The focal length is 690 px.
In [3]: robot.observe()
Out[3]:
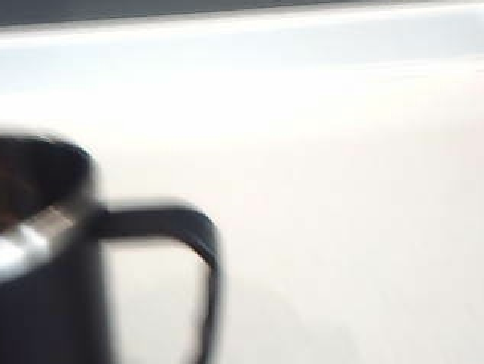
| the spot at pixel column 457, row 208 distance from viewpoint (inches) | 15 |
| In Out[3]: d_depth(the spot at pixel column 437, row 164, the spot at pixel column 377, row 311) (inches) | 5 |
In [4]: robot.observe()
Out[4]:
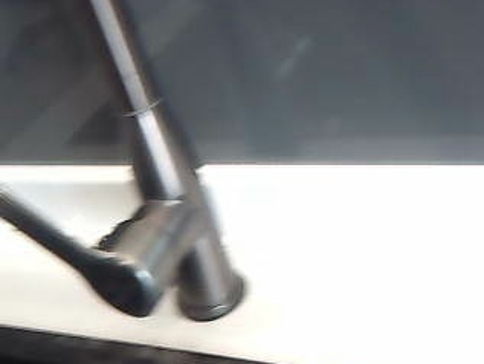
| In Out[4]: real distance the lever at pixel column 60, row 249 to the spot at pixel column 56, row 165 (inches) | 8 |
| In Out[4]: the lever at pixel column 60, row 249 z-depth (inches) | 14 |
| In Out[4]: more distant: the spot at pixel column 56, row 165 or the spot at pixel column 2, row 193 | spot at pixel column 56, row 165 |
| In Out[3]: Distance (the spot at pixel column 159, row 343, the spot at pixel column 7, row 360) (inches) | 5 |
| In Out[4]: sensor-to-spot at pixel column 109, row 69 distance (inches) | 14 |
